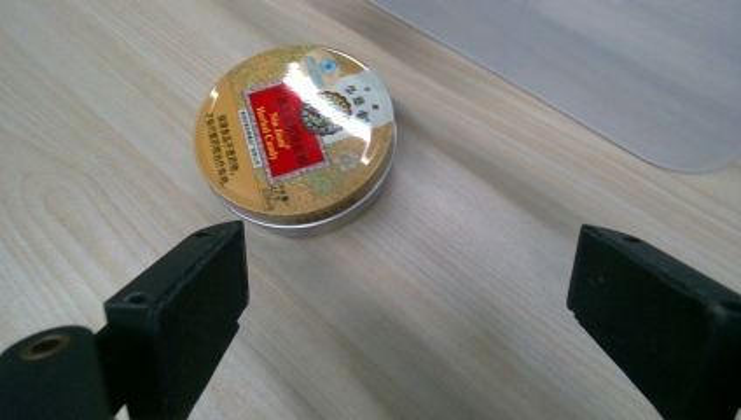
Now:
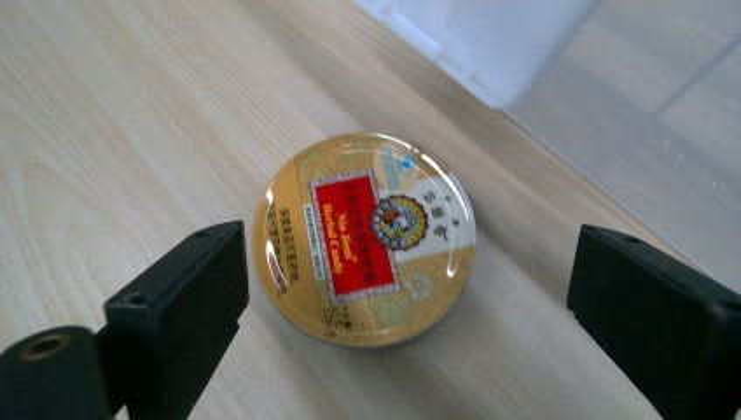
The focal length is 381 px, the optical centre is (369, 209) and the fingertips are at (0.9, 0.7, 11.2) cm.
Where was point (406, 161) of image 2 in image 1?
[328, 64]
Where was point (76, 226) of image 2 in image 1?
[30, 173]
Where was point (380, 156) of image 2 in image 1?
[304, 63]
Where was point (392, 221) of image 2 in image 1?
[319, 113]
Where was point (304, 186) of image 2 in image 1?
[239, 95]
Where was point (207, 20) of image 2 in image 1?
out of view
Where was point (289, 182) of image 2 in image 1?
[224, 94]
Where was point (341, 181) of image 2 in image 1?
[271, 87]
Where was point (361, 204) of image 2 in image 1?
[290, 103]
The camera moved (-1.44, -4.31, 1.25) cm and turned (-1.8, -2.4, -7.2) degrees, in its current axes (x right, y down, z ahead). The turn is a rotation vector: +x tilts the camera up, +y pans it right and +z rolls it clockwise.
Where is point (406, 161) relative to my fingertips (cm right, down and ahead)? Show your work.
Same point in image 1: (328, 64)
Lens distortion: small
Corrected for the turn = (328, 64) rotated by (1.8, 2.4, 7.2) degrees = (363, 48)
Parallax in y = 48 − 161 = -113 px
Pixels from centre = 48 − 209 = -161 px
Depth = (focal length × move down − pixels from centre × move ahead) / parallax = (381 × (-4.31) − (-161) × 1.25) / (-113) = (-1642.11 − (-201.25)) / (-113) = -1440.86 / (-113) = 12.8 cm
Right of the camera = (x − centre x) × depth / focal length = (406 − 369) × 12.8 / 381 = 1.2 cm
Down from the camera = (y − centre y) × depth / focal length = (161 − 209) × 12.8 / 381 = -1.6 cm
From the fingertips = (right, down, depth) − fingertips = (1.2, -1.6, 12.8) − (0.9, 0.7, 11.2) = (0.3, -2.3, 1.6) cm
Between the fingers? no
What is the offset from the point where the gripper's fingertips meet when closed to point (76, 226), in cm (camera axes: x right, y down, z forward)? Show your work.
Same point in image 1: (30, 173)
Lens distortion: small
Corrected for the turn = (30, 173) rotated by (1.8, 2.4, 7.2) degrees = (64, 122)
Parallax in y = 122 − 226 = -104 px
Pixels from centre = 122 − 209 = -87 px
Depth = (focal length × move down − pixels from centre × move ahead) / parallax = (381 × (-4.31) − (-87) × 1.25) / (-104) = (-1642.11 − (-108.75)) / (-104) = -1533.36 / (-104) = 14.7 cm
Right of the camera ≈ -11.5 cm
Down from the camera ≈ 0.7 cm
From the fingertips = (right, down, depth) − fingertips = (-11.5, 0.7, 14.7) − (0.9, 0.7, 11.2) = (-12.4, 0.0, 3.5) cm
Between the fingers? no
